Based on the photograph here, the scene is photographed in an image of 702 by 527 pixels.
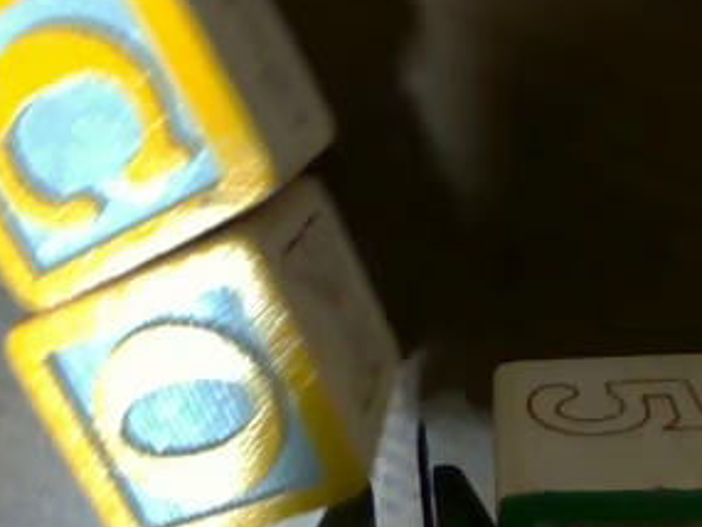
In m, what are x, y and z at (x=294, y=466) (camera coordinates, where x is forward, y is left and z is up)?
(0.081, 0.006, -0.021)

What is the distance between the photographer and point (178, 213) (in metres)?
0.08

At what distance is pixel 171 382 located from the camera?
0.264ft

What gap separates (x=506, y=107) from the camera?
0.316 feet

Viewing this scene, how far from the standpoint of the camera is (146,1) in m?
0.07

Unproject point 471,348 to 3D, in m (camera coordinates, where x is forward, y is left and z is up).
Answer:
(0.106, -0.016, -0.011)

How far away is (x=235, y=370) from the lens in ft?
0.26

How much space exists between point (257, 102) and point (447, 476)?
47mm

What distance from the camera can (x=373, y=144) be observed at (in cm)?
10.0

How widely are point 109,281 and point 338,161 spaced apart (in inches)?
1.36

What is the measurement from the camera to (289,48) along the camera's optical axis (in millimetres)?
96

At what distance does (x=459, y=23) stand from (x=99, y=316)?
53 millimetres

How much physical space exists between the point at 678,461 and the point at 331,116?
0.06m

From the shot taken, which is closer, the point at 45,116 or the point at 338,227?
the point at 45,116

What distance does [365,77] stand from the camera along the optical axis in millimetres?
98

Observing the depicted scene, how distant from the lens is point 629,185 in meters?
0.10

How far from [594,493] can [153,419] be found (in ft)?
0.14

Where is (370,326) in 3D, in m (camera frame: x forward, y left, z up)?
(0.100, -0.003, -0.008)

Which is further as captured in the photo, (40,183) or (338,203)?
(338,203)

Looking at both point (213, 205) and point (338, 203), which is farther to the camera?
point (338, 203)
